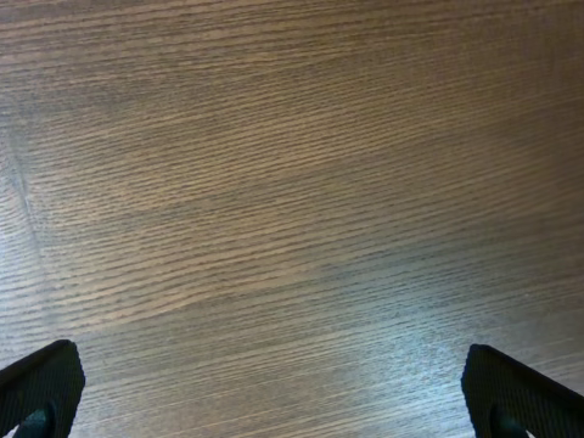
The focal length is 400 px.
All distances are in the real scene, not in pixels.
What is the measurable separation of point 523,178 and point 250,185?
151 mm

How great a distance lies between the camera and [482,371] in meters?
0.089

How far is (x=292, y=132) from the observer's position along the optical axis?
196 mm

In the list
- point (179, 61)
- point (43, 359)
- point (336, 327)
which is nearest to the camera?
point (43, 359)

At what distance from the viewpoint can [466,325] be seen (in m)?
0.224

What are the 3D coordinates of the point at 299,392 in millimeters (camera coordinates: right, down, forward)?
(4, 92, 210)

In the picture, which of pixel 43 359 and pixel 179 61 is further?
pixel 179 61

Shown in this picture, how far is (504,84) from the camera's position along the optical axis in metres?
0.214

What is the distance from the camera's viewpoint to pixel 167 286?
192 mm

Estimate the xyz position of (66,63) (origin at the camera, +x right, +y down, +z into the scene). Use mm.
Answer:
(-103, -71, 174)

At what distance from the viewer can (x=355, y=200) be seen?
205 millimetres

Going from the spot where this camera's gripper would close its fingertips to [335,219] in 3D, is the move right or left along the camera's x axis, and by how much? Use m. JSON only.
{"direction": "right", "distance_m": 0.027}

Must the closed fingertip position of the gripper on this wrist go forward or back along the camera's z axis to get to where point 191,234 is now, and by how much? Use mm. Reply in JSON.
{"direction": "forward", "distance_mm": 97}

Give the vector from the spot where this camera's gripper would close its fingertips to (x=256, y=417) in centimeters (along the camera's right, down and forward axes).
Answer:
(-1.4, 7.0, 11.2)

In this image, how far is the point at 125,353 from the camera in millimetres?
191

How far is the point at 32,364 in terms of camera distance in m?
0.075

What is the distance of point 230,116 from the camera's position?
0.623ft

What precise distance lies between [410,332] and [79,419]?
0.579 feet

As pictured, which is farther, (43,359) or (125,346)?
(125,346)

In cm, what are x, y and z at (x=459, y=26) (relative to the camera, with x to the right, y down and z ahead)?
(8.7, -10.0, 20.7)

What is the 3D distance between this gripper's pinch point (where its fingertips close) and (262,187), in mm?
113

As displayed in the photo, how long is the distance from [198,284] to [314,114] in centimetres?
10.2

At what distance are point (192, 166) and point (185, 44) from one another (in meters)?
0.057

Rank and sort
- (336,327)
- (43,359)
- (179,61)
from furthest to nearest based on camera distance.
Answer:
(336,327) → (179,61) → (43,359)

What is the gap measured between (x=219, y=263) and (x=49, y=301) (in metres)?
0.083

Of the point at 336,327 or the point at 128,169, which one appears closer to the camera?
the point at 128,169

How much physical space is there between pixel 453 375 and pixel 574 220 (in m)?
0.112
